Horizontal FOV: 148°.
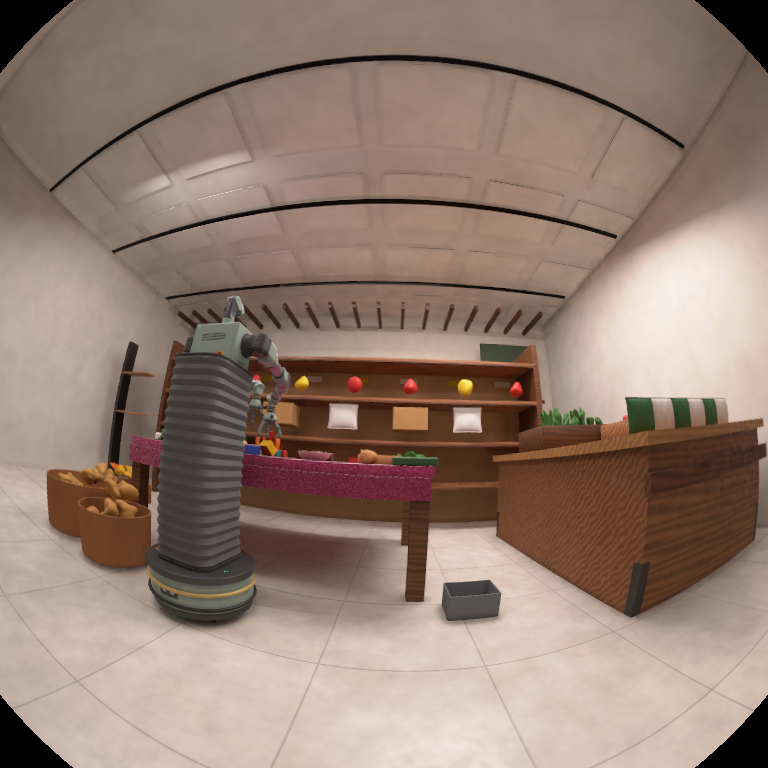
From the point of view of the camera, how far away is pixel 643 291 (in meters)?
2.489

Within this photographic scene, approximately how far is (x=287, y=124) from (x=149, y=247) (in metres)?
3.017

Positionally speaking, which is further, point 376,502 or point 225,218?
point 376,502

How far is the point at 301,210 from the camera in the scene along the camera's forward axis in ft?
9.762

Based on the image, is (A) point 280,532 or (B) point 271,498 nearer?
(A) point 280,532

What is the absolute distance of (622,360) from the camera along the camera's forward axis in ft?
9.867

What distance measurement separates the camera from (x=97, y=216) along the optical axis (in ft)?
7.468

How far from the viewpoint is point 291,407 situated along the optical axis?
11.309 ft

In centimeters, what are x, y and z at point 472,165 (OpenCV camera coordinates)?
(87.1, -214.9, 229.1)

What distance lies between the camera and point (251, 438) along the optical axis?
4000mm

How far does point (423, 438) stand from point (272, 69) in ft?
14.312

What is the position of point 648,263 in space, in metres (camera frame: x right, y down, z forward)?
(3.112, -1.418, 2.314)

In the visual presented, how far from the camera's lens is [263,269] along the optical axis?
408.2cm

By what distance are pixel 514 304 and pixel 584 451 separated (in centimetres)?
400.9

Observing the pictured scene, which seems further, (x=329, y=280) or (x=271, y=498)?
(x=329, y=280)

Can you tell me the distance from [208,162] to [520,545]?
4741 mm

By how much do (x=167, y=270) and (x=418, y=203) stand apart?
4.133 meters

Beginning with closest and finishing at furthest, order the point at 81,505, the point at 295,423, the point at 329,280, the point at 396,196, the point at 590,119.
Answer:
the point at 81,505, the point at 590,119, the point at 396,196, the point at 295,423, the point at 329,280

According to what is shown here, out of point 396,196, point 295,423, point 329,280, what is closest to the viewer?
point 396,196

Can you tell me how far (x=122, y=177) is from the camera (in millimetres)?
1886

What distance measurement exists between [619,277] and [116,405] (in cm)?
740.7

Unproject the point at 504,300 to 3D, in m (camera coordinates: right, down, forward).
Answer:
(2.075, -1.438, 4.707)

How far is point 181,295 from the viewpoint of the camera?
14.596 feet
